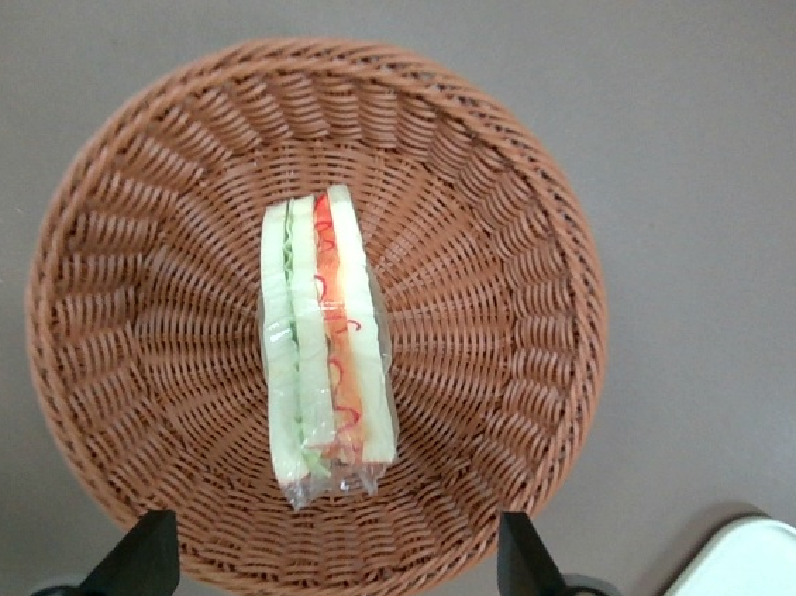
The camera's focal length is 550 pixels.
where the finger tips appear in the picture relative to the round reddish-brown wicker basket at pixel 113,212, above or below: Below.
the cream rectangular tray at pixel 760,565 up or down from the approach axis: Down.
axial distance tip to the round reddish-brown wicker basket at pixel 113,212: 5 in.
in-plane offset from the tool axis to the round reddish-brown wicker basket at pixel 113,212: Left: 5 in, then up: 4 in.
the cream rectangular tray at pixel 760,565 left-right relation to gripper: Right.
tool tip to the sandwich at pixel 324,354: 3 in.
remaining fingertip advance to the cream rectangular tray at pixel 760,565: 7 in.
